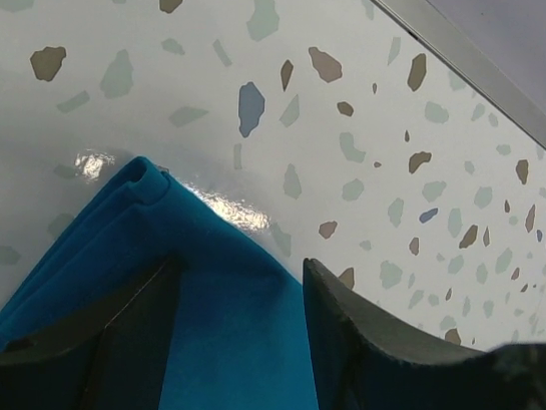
Q1. I need to know whether the cloth at (239, 382) is less than 2 inches from the hand's fingertips.
A1. no

